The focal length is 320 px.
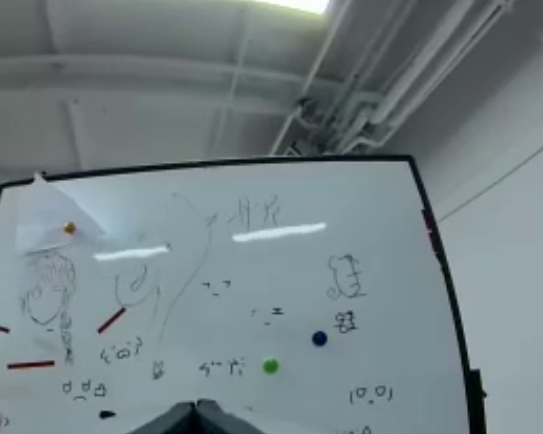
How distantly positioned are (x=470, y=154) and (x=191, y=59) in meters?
2.227

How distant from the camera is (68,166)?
3043mm

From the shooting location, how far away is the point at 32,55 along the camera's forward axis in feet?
6.185

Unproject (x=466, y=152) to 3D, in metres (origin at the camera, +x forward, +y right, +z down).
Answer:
(2.306, 1.482, -0.498)

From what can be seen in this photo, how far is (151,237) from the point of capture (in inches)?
27.38

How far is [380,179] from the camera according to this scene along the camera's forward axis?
0.846 meters

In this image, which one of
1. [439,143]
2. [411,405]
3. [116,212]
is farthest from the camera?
[439,143]

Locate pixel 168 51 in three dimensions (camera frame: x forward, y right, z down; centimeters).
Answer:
(224.5, -75.0, -131.2)

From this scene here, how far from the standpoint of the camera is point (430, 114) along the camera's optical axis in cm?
261.3

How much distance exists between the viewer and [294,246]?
0.726 meters

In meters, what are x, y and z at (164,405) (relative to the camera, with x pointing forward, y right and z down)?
(0.532, -0.198, 0.372)

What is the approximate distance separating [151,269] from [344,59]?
2456 millimetres

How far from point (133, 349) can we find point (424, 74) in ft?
7.645

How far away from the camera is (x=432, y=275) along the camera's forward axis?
2.408ft

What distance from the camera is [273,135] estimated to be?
3109mm

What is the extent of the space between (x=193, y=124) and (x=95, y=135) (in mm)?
999

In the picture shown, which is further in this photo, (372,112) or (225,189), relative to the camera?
(372,112)

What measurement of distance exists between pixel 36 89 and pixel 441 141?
3288 millimetres

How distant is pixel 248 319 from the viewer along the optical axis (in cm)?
63.7

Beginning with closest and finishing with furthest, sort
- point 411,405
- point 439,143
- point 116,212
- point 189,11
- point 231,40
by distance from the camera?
point 411,405
point 116,212
point 189,11
point 231,40
point 439,143

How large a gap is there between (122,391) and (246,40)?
7.611ft

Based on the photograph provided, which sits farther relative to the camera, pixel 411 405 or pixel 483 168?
pixel 483 168

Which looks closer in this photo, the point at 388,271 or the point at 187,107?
the point at 388,271
